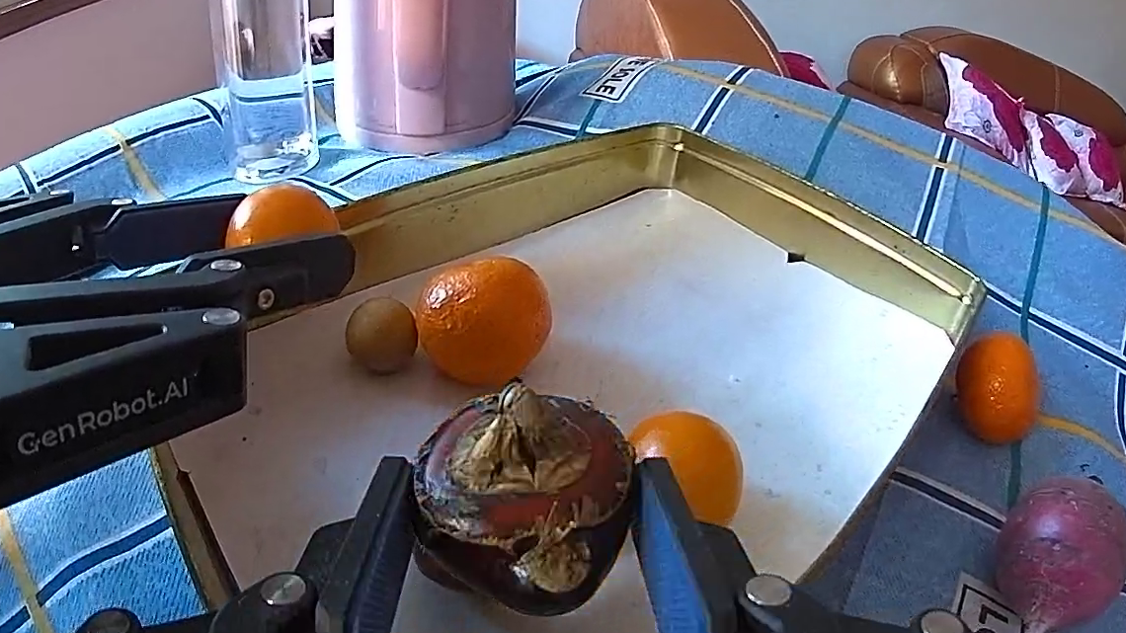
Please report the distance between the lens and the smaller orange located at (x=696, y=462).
Maybe 14.9 centimeters.
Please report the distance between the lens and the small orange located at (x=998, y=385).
Maybe 18.7 centimeters.
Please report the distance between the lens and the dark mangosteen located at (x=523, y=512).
Maybe 9.9 centimeters.
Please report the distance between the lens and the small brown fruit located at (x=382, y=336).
Maybe 20.4 centimeters.
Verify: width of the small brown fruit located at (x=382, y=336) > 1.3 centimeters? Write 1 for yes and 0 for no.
1
